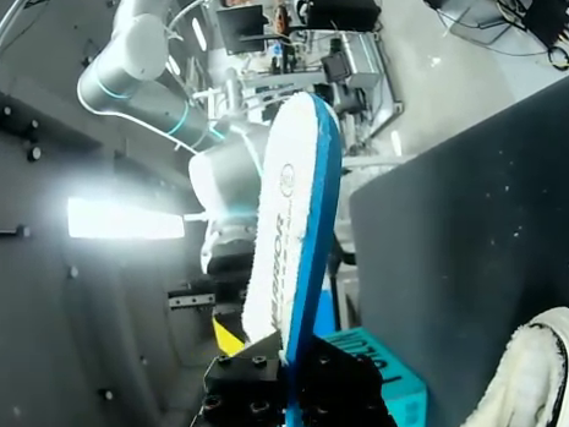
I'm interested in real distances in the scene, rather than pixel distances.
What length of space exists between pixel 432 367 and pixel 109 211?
7.596 feet

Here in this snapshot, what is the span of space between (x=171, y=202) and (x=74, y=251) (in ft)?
8.269

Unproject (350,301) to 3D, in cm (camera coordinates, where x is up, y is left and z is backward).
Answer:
(-52.0, -39.5, -144.1)

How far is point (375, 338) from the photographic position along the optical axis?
568 millimetres

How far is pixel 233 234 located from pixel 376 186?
334 mm

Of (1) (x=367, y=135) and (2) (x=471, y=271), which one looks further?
(1) (x=367, y=135)

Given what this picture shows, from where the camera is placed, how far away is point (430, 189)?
0.305 metres

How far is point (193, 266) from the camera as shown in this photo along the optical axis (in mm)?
5274

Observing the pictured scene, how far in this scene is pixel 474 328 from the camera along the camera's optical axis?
0.694ft

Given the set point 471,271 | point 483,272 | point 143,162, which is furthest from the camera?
point 143,162

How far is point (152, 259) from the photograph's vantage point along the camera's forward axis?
3.679 meters

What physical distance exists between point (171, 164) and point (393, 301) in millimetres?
4647

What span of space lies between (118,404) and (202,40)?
6359 millimetres

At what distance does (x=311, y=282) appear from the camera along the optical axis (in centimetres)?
8.5

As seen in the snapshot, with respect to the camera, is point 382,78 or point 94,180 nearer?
point 382,78

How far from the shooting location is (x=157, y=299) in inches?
141.44

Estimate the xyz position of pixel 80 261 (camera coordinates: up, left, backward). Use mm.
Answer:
(-434, 2215, -2113)

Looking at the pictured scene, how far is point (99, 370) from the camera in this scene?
77.03 inches

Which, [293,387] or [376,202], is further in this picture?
[376,202]

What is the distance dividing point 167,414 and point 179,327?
167.1 centimetres

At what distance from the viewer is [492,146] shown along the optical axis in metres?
0.178

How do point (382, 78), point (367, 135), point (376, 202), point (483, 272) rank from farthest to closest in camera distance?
point (367, 135) → point (382, 78) → point (376, 202) → point (483, 272)

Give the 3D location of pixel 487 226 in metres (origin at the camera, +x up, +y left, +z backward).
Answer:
(-0.007, -0.200, -0.198)
